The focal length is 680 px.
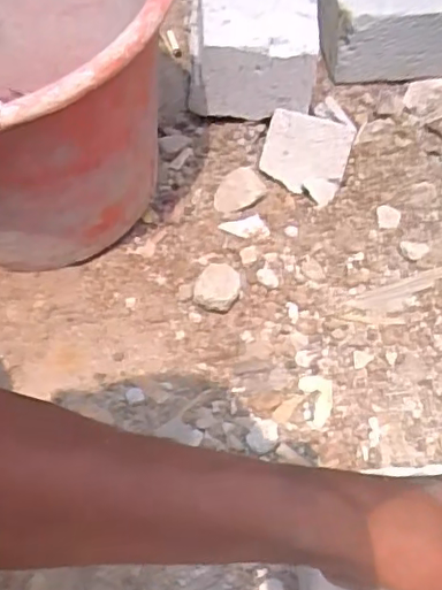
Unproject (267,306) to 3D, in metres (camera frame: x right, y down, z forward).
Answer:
(0.037, 0.010, 0.542)

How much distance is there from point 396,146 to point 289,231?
0.428 feet

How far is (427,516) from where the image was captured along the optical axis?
273mm

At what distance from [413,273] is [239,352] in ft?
0.52

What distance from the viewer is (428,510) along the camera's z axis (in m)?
0.28

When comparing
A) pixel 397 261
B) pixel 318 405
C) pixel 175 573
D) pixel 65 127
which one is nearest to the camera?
pixel 65 127

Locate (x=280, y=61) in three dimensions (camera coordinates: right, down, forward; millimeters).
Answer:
(49, -192, 575)

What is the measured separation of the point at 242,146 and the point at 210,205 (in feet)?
0.23

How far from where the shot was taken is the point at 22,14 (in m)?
0.60

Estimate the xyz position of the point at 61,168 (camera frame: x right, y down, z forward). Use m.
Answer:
(-0.102, -0.081, 0.446)

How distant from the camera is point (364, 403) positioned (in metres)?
0.51

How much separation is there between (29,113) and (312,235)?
0.906 ft

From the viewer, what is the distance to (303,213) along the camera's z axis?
588mm

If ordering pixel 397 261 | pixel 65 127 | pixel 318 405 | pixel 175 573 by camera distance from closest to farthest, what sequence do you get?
pixel 65 127
pixel 175 573
pixel 318 405
pixel 397 261

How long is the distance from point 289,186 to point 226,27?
14.1 centimetres

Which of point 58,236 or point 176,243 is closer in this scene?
point 58,236

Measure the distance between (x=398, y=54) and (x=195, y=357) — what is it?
1.126ft

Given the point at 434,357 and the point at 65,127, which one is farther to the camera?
the point at 434,357

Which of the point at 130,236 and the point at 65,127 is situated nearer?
the point at 65,127

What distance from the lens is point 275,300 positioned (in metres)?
0.54

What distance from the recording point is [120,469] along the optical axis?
10.76 inches

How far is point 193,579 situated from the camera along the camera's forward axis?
44.5cm

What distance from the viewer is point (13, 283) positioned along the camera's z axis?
0.56 meters
